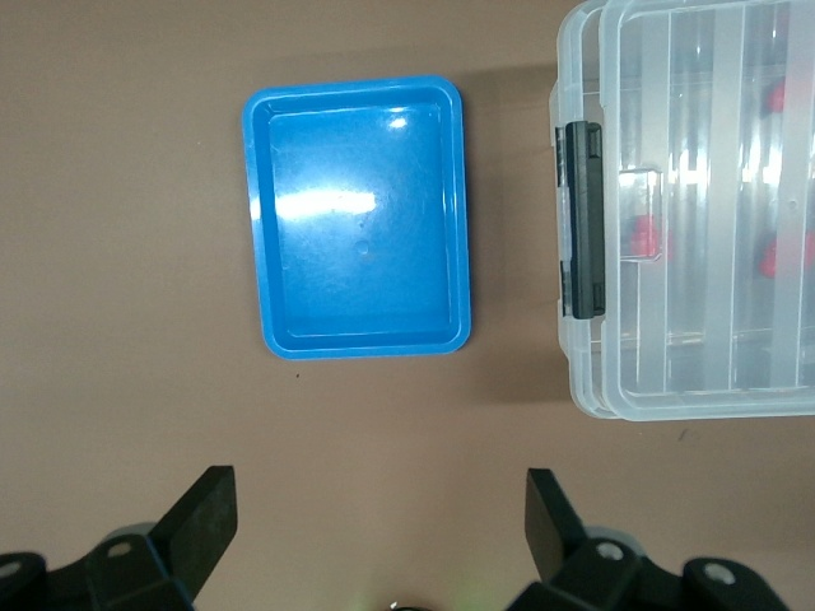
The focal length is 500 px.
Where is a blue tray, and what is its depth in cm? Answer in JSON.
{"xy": [354, 164], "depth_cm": 61.8}
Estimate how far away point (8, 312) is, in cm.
67.0
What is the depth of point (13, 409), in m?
0.692
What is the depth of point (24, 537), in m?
0.724
